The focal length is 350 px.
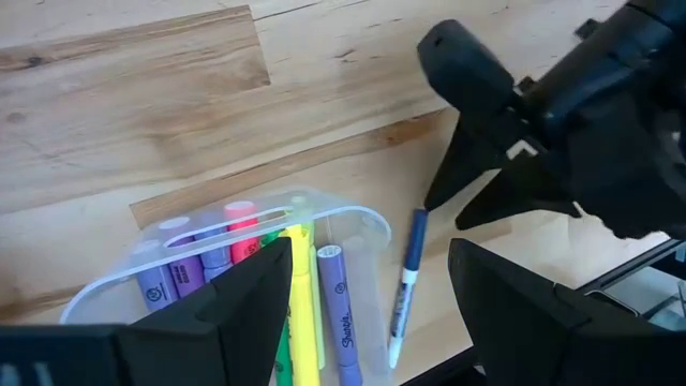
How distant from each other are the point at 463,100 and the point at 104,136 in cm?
19.2

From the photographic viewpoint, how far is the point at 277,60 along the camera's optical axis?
20.4 centimetres

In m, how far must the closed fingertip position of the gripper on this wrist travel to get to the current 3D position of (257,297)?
0.047

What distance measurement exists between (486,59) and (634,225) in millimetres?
109

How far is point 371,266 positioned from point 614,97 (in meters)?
0.183

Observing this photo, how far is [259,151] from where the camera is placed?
0.216m

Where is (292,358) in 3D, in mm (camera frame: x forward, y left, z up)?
(225, 35, -105)

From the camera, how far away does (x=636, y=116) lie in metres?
0.161

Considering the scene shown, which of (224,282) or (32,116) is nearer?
(224,282)

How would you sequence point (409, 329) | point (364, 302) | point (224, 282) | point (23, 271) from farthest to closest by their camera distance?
point (409, 329) → point (364, 302) → point (23, 271) → point (224, 282)

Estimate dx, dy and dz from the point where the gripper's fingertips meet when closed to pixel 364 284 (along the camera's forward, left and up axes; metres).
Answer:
(0.163, -0.005, -0.050)

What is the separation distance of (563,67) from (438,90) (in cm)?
7.5

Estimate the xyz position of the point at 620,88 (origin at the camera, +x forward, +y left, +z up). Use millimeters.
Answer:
(170, -136, 54)

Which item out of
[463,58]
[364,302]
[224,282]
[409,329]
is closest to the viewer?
[224,282]

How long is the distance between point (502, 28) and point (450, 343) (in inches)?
10.72

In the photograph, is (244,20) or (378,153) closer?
(244,20)

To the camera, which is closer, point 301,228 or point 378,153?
point 301,228

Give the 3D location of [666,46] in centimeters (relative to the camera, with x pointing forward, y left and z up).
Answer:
(16.0, -14.9, 7.0)

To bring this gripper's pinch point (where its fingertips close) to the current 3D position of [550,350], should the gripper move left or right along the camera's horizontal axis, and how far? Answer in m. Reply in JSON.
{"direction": "right", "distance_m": 0.028}

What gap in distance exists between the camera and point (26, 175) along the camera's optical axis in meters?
0.179

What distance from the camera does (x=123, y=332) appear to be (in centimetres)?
3.4

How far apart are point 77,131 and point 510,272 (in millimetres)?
212

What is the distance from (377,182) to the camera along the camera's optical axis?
0.251 meters

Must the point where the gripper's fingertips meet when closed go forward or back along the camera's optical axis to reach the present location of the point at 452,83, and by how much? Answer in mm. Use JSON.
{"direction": "forward", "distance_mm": 64}

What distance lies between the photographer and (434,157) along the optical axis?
0.856 feet

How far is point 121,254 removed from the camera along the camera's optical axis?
0.205 metres

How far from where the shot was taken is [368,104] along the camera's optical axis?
0.231 meters
